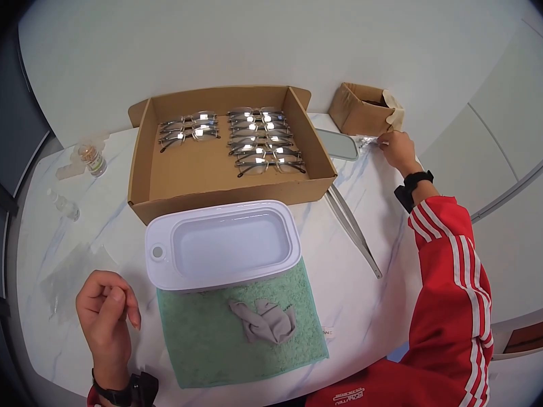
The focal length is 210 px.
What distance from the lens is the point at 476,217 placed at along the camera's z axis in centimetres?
101.9

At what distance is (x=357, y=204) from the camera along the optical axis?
0.408 m

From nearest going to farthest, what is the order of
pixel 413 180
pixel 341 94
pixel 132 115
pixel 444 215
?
pixel 444 215 → pixel 413 180 → pixel 132 115 → pixel 341 94

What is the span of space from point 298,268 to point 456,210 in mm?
299

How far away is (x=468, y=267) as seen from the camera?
0.623ft

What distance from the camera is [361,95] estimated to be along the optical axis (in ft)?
1.556

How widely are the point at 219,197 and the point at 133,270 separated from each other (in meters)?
0.197

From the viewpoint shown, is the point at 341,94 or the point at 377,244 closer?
the point at 377,244

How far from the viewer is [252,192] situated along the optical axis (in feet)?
0.970

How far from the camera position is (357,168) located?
0.456 meters

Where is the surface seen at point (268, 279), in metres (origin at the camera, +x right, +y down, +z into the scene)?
(-0.006, 0.120, 0.313)

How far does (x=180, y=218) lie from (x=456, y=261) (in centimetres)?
40.4

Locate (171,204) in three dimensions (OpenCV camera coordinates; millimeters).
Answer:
(-136, 1, 262)

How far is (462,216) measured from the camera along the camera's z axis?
246 millimetres

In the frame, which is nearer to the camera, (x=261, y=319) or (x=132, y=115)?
(x=261, y=319)

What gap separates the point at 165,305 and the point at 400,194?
1.640ft

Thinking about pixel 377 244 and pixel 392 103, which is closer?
pixel 377 244

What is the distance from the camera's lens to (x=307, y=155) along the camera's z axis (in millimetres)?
407

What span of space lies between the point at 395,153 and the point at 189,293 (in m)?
0.486

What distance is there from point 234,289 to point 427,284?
0.981 feet

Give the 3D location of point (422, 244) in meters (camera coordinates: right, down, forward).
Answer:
(0.265, 0.073, 0.293)

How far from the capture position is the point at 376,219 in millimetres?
400

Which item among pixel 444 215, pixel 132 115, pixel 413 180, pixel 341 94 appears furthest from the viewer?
pixel 341 94
